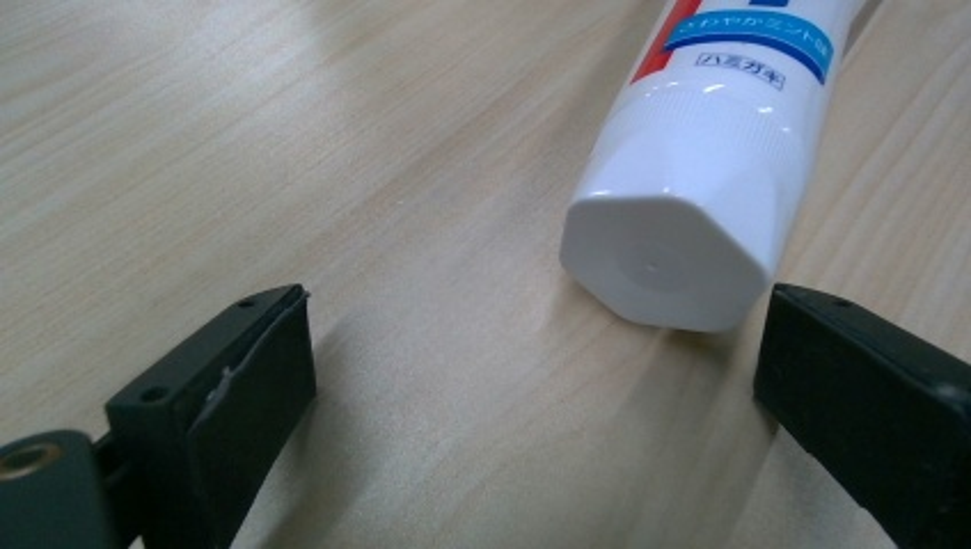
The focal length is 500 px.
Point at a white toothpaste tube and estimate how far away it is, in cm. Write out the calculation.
Pixel: (699, 168)
Endpoints: (611, 112), (805, 181)
Apparent size = sqrt((805 - 611)^2 + (181 - 112)^2) = 206 px
True size ≈ 3.5 cm
Distance = focal length * true size / apparent size = 500 * 3.5 / 206 = 8.5 cm
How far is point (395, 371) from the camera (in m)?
0.10
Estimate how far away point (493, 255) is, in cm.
11.8
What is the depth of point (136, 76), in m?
0.14
